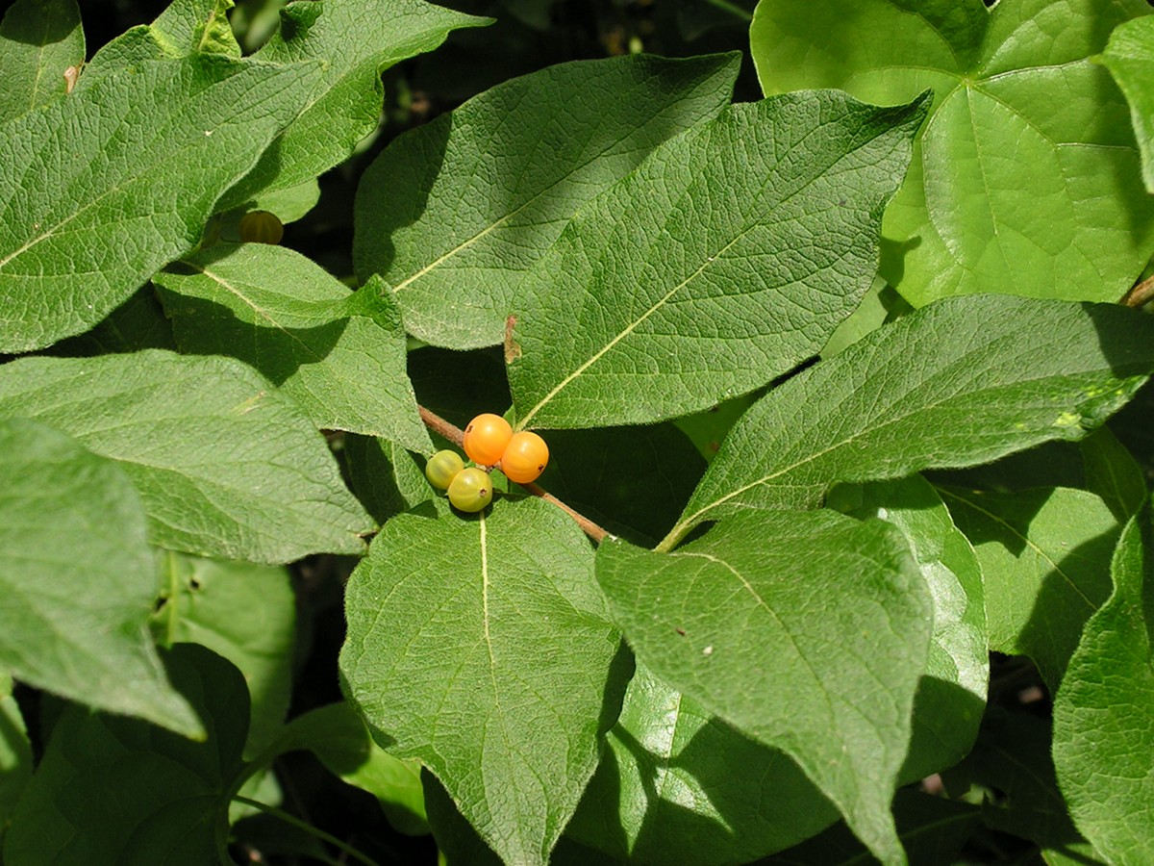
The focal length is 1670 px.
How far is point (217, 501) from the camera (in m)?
0.17
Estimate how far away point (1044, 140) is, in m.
0.23
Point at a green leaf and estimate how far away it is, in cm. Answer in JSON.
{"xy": [708, 265], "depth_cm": 20.9}
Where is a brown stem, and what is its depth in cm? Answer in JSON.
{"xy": [532, 489], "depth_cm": 21.6}
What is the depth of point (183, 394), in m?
0.18
